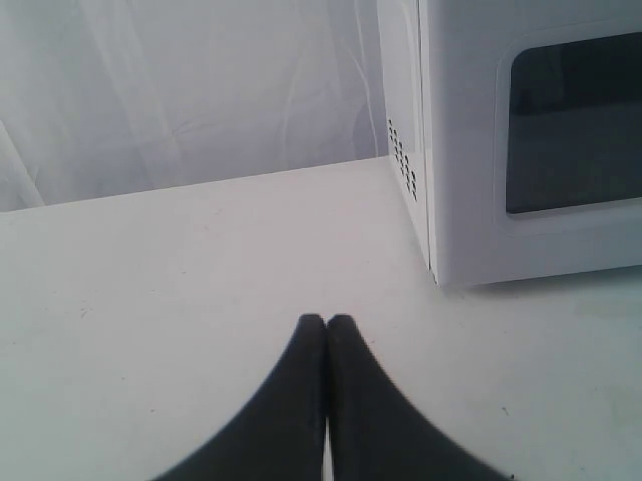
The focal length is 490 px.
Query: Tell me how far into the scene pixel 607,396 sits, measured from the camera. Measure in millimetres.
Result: ~318 mm.
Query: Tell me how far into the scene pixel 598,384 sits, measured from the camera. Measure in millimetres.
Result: ~324 mm.
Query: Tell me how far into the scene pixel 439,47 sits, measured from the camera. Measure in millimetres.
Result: ~254 mm.
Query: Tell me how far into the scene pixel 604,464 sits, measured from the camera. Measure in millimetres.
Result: ~294 mm.
